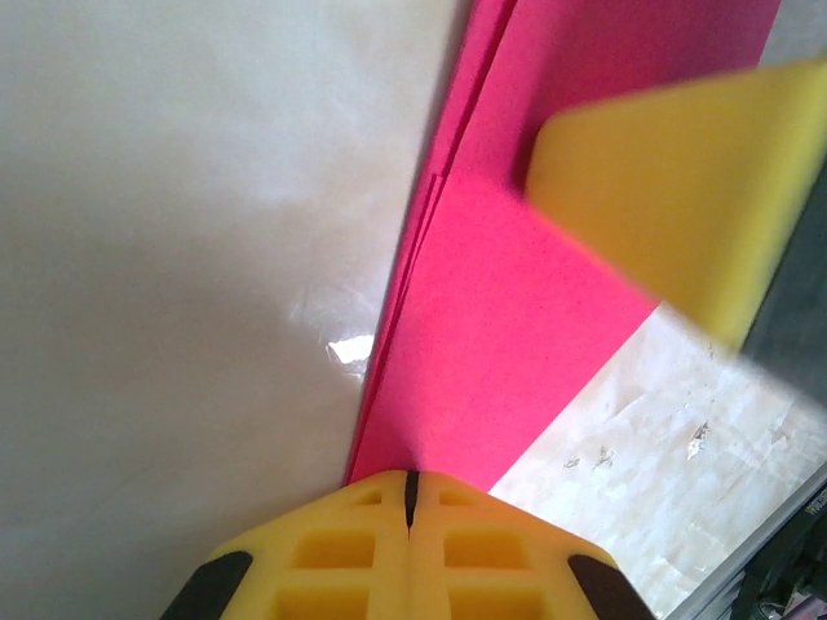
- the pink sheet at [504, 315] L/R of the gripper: Right.
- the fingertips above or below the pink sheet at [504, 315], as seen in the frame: Below.
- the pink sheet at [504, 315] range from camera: 96mm.
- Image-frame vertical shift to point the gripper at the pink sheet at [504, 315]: Up.
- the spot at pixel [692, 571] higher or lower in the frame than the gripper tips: Lower.
